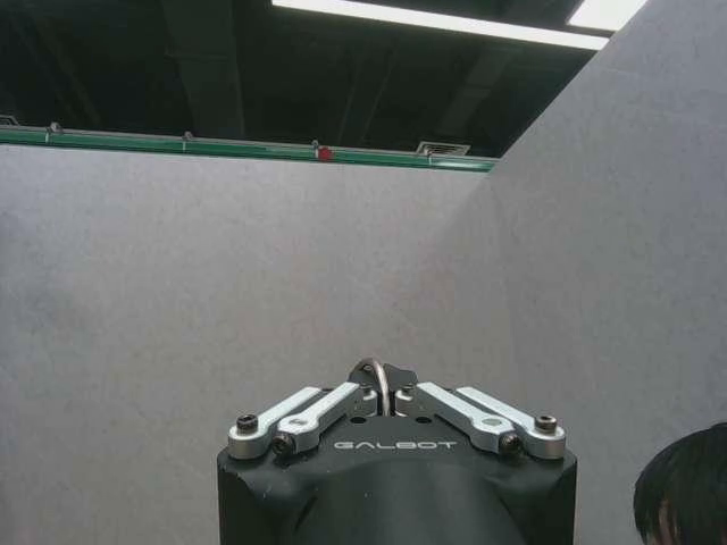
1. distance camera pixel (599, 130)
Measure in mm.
Approximately 1272 mm.
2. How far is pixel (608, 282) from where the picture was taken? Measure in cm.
Approximately 124.2 cm.
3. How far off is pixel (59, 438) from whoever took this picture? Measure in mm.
Approximately 1300 mm.
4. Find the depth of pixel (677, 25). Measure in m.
Approximately 1.037 m.
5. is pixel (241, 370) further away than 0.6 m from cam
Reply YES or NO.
YES.
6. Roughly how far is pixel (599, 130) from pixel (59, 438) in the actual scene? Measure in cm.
Approximately 181.6 cm.
